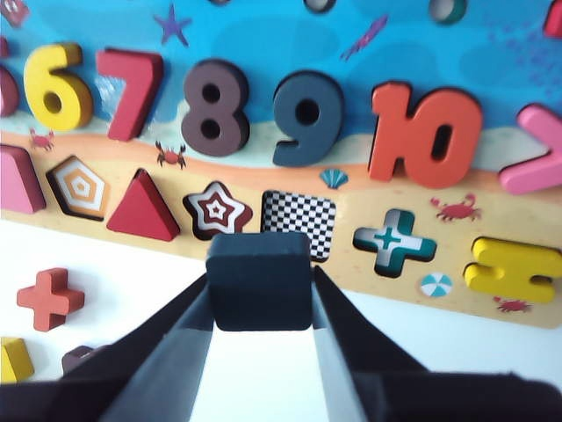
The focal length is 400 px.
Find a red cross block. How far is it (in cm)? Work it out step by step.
Location: (51, 301)
Opposite edges: (36, 279), (65, 319)
Span in the image = √((65 − 36)² + (319 − 279)²) = 49 px
True span ≈ 3.1 cm
Distance from the camera = focal length × true span ÷ span in the image = 400 × 3.1 ÷ 49 = 25.3 cm
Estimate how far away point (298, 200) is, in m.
0.204
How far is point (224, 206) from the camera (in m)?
0.216
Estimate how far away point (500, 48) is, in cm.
15.8
